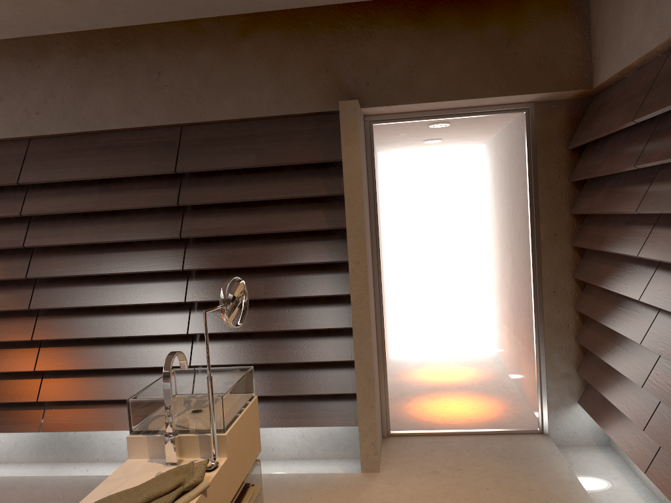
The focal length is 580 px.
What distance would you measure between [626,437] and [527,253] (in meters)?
1.16

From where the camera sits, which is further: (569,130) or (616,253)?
(569,130)

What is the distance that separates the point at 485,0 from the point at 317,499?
2.77 m

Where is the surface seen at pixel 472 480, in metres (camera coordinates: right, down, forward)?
(0.71, 1.18, 2.99)

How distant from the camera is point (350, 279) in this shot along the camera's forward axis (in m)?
3.10

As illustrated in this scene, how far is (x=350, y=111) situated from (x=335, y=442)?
1.95 m

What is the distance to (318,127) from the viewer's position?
3.36 meters

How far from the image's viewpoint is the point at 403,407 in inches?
144

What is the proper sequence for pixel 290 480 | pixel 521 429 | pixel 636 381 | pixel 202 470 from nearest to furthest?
pixel 202 470, pixel 636 381, pixel 290 480, pixel 521 429

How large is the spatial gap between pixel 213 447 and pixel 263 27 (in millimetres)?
2386

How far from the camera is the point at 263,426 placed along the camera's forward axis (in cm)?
339

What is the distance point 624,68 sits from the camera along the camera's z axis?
2.71 metres

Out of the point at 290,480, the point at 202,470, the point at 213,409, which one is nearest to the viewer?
the point at 202,470

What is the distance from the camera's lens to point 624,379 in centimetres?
287

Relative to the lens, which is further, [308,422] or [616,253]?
[308,422]

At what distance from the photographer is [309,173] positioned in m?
3.34

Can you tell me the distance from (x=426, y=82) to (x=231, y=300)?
6.11 feet

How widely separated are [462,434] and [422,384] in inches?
15.5

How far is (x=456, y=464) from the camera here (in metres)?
3.20

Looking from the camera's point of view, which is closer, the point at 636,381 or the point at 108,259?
the point at 636,381

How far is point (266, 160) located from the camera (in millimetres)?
3301

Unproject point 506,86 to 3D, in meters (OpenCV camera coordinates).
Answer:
(0.94, -0.91, 3.19)

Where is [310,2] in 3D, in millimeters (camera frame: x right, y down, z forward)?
(-130, -1278, 2987)
